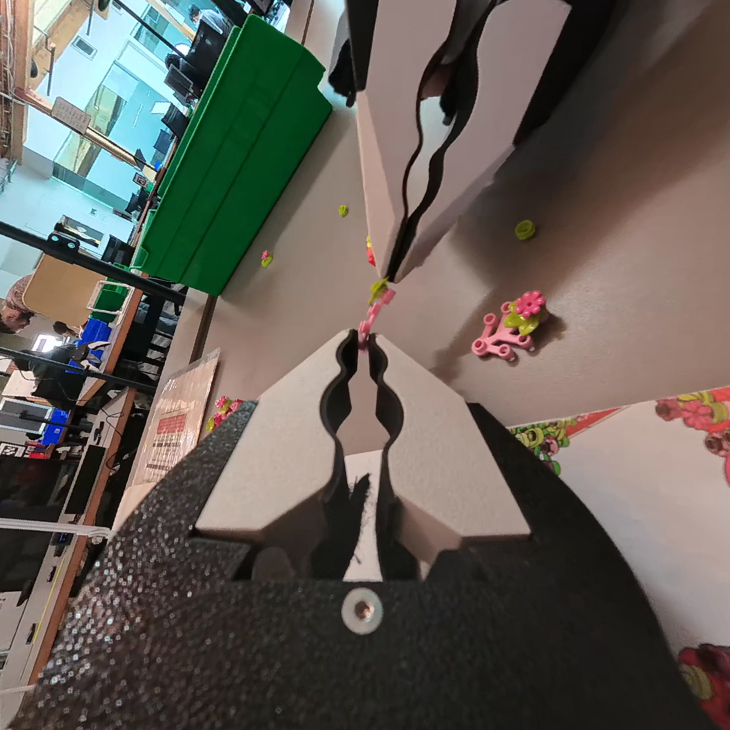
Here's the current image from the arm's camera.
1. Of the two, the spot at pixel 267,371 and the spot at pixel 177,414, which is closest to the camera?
the spot at pixel 267,371
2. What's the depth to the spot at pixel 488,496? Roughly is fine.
3 inches
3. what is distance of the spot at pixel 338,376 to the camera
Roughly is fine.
4 inches
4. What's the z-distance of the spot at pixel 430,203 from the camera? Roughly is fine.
5 inches
